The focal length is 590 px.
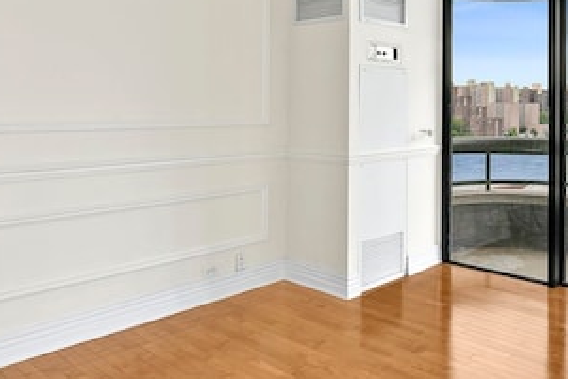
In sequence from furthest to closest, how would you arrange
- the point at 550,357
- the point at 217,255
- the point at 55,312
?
the point at 217,255
the point at 55,312
the point at 550,357

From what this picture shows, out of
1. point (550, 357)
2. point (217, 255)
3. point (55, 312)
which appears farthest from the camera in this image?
point (217, 255)

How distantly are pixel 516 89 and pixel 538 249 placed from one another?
1.19 metres

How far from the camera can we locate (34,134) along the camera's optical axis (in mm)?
3327

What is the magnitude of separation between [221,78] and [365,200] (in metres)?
1.28

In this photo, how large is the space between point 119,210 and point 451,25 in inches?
108

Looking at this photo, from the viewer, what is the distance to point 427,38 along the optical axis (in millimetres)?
4399

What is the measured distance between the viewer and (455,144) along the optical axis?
15.0 ft

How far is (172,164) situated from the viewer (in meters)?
3.87

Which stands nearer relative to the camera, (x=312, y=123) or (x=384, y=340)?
(x=384, y=340)

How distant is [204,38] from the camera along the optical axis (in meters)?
3.87

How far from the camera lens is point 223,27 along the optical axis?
3.94m

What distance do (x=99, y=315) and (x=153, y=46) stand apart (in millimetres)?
1572

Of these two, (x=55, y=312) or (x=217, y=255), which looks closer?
(x=55, y=312)

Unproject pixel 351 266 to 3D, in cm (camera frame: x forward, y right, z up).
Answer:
(408, 48, -51)

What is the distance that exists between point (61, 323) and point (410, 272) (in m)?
2.33

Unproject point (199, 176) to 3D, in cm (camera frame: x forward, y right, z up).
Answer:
(401, -52, 10)

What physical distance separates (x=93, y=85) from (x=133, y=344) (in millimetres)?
1437

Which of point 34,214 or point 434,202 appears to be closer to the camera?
point 34,214

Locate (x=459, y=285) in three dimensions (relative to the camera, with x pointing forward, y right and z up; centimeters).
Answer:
(418, 126, -69)

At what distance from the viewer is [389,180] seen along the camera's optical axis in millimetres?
4276

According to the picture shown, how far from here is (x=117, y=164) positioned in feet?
11.9

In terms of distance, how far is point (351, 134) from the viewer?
3950mm
